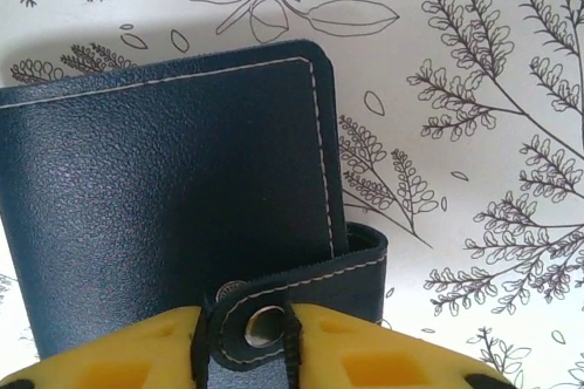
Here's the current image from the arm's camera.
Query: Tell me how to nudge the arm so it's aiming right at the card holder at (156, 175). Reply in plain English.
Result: I'd say 18 millimeters left and 29 millimeters up.
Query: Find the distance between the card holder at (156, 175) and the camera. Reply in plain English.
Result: The card holder at (156, 175) sits about 91 millimeters away.
